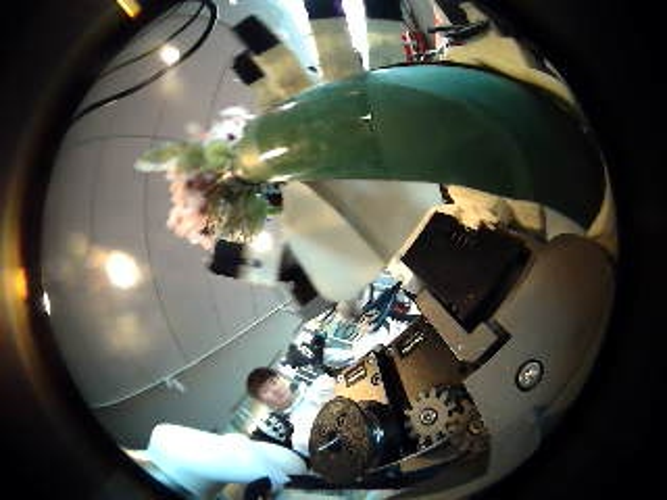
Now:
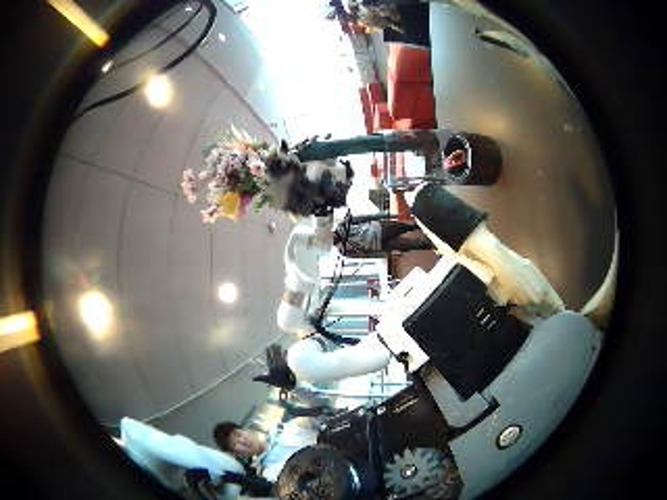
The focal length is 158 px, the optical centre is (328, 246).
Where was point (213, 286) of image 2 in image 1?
[249, 234]
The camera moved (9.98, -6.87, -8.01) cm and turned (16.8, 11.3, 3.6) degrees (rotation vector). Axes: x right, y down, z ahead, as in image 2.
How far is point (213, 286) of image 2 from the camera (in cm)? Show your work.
Match in image 1: (249, 234)
Lens distortion: too large to triangulate
Depth by eye ≈ 167.8 cm
